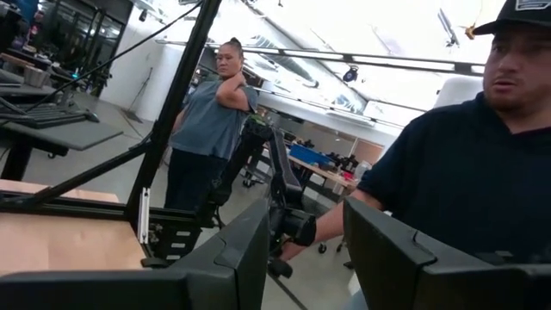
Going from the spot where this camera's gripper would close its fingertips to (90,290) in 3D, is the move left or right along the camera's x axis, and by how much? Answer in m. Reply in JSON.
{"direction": "left", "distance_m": 0.034}

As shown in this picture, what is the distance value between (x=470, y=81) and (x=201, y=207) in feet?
8.243

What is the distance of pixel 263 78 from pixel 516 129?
5.251m

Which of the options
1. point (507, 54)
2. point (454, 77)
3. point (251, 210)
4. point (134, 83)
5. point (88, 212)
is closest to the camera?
point (251, 210)

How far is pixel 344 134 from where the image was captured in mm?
5372

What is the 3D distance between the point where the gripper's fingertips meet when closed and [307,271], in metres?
2.930

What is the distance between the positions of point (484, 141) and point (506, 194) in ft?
0.370

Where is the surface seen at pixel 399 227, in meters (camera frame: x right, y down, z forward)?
(0.033, 0.019, 0.076)

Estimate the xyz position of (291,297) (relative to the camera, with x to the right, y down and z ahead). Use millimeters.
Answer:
(111, 1134, 2255)

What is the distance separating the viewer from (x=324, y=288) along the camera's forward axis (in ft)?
8.570

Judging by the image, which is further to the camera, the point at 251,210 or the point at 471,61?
the point at 471,61

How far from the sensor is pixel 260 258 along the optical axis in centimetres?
8.4

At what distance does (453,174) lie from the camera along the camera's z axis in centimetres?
57.5

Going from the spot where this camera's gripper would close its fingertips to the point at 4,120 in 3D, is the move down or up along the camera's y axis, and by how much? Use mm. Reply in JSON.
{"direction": "up", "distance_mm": 138}

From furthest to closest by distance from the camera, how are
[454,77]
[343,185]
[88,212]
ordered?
[343,185] → [454,77] → [88,212]

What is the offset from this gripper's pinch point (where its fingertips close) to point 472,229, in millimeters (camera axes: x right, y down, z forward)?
(366, 120, 425)

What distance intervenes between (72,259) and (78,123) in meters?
0.952

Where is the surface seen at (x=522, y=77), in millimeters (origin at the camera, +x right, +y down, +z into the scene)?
(450, -149, 508)

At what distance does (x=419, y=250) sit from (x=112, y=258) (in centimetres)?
68.2

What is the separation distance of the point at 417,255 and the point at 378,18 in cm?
385.7

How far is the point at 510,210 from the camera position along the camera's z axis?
501 mm

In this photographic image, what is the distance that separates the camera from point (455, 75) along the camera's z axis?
250.8cm

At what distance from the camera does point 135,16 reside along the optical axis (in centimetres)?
490.9

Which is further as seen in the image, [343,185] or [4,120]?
[343,185]

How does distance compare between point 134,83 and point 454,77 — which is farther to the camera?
point 134,83

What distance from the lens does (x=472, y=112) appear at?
598 mm

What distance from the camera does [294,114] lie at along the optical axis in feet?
18.463
